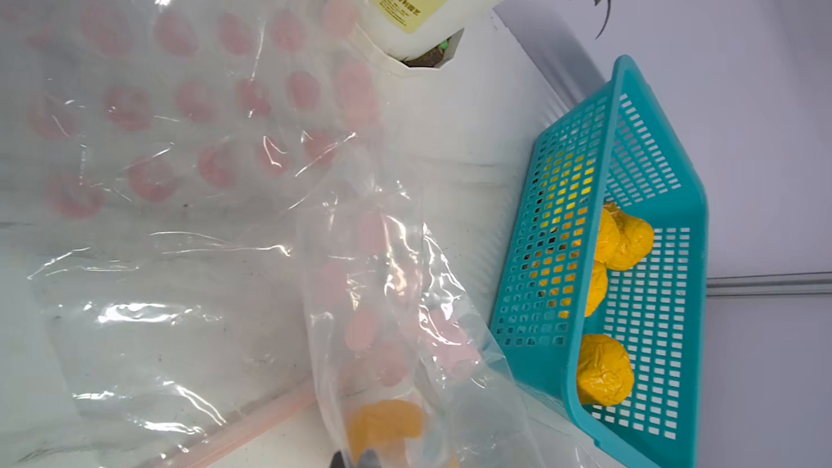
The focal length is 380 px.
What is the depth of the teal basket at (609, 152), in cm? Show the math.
True size ≈ 30.4 cm
Opposite edges: (592, 437), (608, 83)
Size in pixels = √((608 - 592)² + (437 - 83)²) = 354 px
Depth = focal length × true size / size in pixels = 380 × 30.4 / 354 = 32.6 cm
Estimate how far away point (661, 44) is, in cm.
45.0
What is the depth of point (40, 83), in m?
0.20
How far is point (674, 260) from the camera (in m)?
0.48
